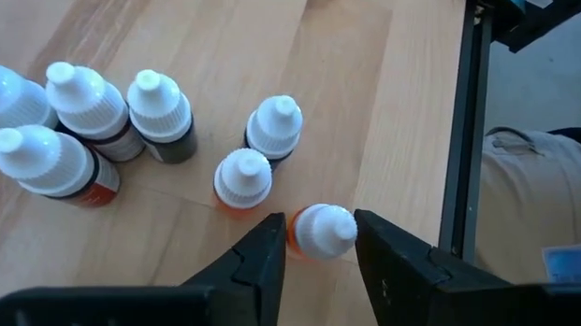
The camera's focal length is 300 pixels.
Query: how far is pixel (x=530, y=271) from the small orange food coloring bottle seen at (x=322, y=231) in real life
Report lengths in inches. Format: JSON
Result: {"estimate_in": 18.1}
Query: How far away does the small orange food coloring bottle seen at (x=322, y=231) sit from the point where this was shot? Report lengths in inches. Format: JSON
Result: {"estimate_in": 3.4}
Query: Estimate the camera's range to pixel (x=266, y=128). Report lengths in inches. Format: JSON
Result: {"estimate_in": 3.5}
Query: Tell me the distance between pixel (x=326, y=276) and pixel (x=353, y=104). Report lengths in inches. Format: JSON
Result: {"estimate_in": 3.1}
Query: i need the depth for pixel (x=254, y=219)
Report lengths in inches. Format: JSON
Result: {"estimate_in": 4.8}
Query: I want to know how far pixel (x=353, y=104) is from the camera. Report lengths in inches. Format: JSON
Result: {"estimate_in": 5.8}
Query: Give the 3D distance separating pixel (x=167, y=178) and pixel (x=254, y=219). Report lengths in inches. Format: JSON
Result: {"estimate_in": 1.5}
